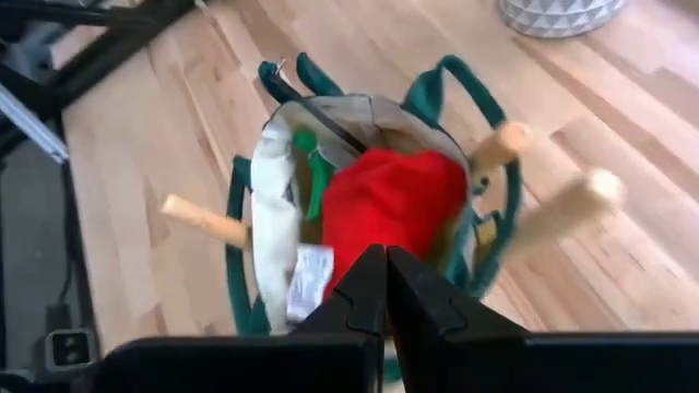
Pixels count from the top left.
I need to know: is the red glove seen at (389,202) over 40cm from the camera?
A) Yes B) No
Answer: B)
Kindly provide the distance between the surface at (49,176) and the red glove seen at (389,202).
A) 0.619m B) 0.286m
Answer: A)
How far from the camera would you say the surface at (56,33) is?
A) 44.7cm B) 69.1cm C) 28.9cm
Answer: B)
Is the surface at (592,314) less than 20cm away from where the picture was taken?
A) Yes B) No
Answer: B)
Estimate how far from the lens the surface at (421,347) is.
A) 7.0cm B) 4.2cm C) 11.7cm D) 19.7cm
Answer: A)
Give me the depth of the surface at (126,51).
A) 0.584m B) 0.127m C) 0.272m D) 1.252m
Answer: A)
